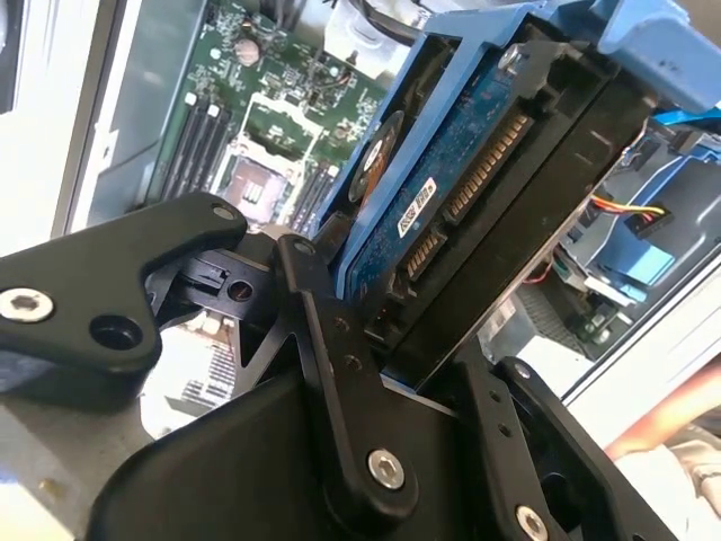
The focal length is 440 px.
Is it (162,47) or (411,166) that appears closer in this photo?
(411,166)

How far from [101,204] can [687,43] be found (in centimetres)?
36.6

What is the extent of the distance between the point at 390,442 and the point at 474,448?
0.070ft

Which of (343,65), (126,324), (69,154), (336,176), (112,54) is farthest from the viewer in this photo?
(336,176)

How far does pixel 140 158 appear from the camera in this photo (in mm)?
378

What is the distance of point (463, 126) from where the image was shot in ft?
0.32

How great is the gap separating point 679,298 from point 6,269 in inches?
15.21

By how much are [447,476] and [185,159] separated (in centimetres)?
41.3

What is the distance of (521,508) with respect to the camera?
7.0 centimetres

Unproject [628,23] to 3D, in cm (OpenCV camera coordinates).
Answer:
(4.1, -3.9, 6.8)

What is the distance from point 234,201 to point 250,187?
0.02 m

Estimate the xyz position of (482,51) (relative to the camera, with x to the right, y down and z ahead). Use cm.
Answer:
(2.7, -5.0, 9.9)

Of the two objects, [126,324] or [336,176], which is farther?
[336,176]

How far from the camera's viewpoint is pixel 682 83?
0.07 m

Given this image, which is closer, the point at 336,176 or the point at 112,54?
the point at 112,54

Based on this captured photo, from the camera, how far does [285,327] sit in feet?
0.30

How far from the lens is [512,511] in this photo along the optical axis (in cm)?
6.8

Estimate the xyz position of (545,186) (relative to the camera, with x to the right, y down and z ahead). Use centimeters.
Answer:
(3.5, -1.6, 8.3)

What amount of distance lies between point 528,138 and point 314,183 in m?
0.36

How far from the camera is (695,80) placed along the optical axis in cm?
7.0

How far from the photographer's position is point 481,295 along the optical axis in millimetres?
93

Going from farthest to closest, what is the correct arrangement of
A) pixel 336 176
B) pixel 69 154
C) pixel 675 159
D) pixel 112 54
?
1. pixel 336 176
2. pixel 675 159
3. pixel 69 154
4. pixel 112 54

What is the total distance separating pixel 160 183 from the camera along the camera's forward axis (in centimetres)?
43.0
